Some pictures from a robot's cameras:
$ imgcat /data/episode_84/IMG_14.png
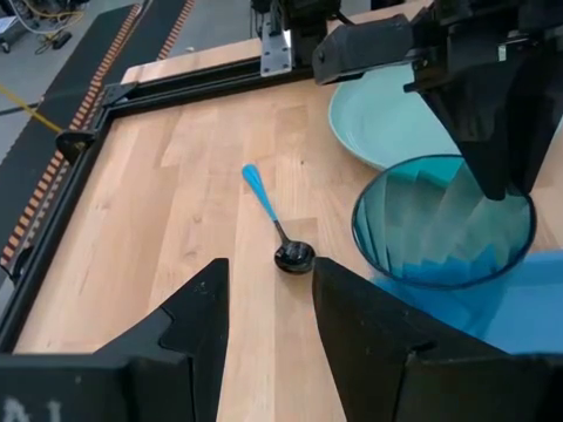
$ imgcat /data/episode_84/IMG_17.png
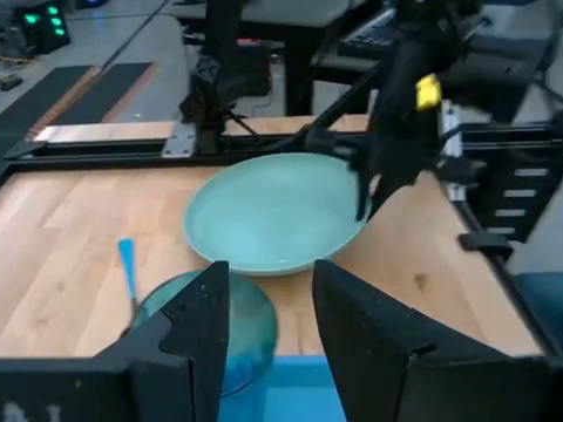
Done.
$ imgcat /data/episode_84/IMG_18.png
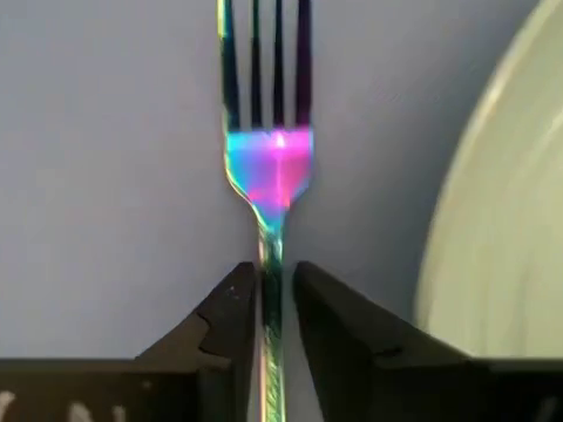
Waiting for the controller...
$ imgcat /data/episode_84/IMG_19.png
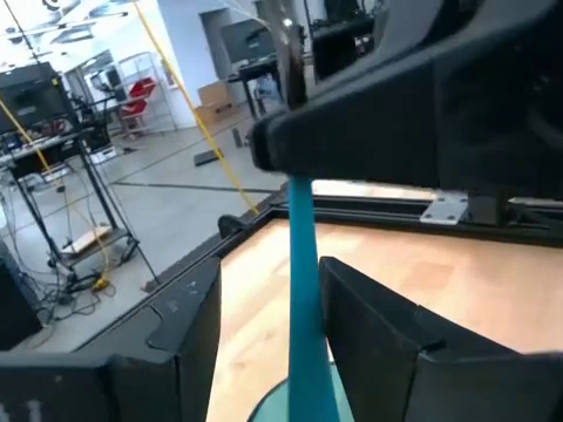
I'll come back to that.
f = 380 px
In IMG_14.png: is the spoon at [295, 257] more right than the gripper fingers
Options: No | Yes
Yes
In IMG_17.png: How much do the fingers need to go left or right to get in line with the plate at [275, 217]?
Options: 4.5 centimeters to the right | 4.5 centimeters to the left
4.5 centimeters to the right
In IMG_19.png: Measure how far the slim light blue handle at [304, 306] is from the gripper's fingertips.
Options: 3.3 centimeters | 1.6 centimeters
1.6 centimeters
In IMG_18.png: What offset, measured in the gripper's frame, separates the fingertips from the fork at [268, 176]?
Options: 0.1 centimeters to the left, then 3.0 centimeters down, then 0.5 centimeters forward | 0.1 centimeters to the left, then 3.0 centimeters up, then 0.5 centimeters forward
0.1 centimeters to the left, then 3.0 centimeters up, then 0.5 centimeters forward
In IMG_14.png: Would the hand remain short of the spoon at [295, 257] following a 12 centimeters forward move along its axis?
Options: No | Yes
Yes
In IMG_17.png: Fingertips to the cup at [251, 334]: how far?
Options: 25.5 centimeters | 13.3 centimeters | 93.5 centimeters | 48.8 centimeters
13.3 centimeters
